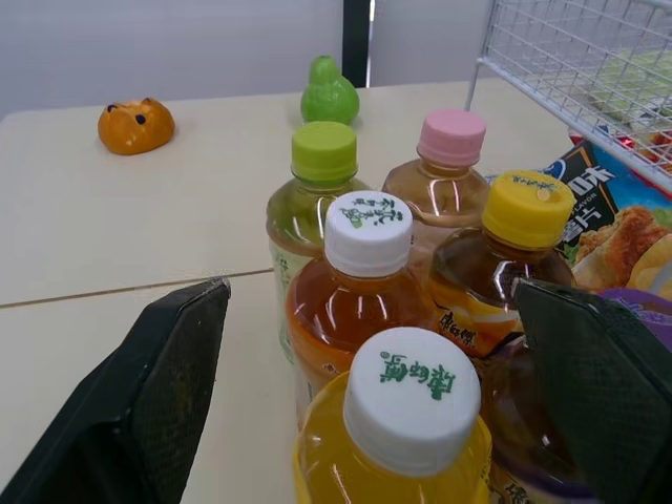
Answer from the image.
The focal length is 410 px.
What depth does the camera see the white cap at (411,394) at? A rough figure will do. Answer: ~3 in
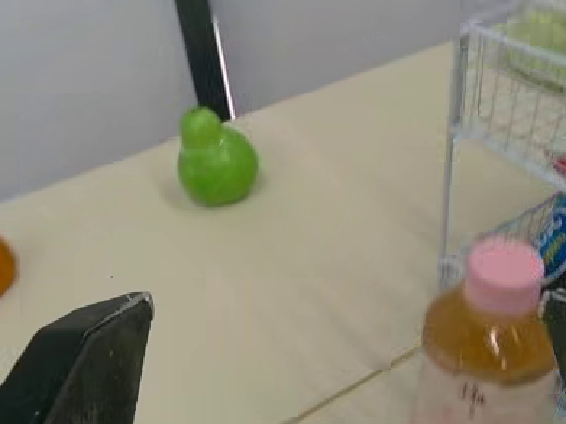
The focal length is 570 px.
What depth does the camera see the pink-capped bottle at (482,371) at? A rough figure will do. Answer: ~9 in
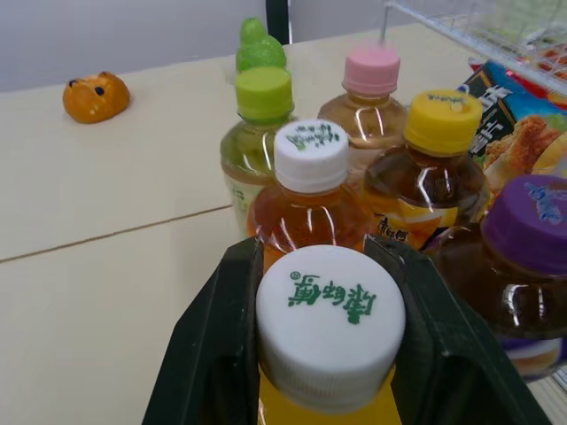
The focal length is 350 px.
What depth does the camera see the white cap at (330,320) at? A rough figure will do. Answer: ~3 in
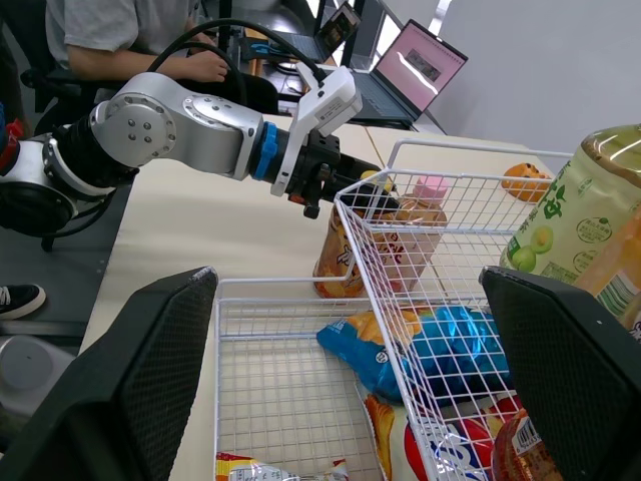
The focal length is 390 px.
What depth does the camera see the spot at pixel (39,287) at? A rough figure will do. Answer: ~42 in
